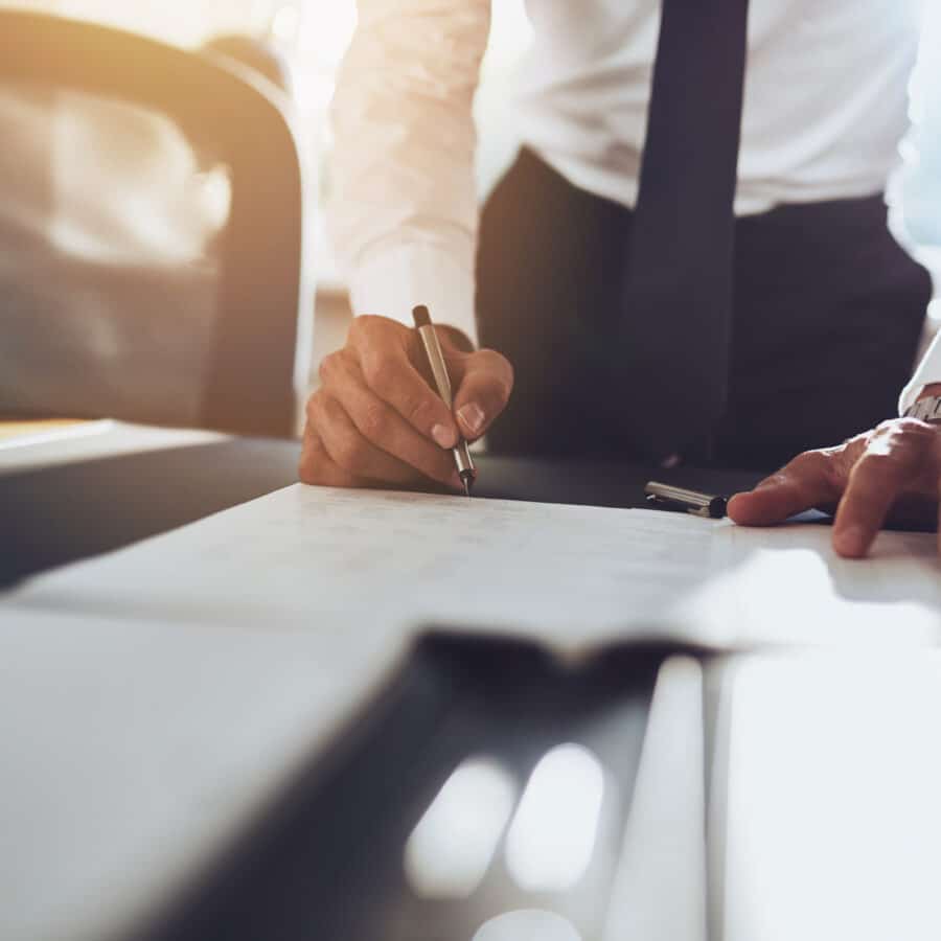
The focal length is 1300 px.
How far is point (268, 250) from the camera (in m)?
1.026
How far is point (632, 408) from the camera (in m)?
0.968
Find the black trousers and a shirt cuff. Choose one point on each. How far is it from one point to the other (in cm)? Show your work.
Black trousers: at (781, 322), depth ≈ 106.1 cm
Shirt cuff: at (415, 287), depth ≈ 92.7 cm
Offset in the image plane ≈ 29.2 cm
Depth offset = 106.1 − 92.7 = 13.4 cm
Straight-line distance = √(offset in the image plane² + depth offset²) = √(29.2² + 13.4²) = 32.1 cm
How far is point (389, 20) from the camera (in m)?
0.954
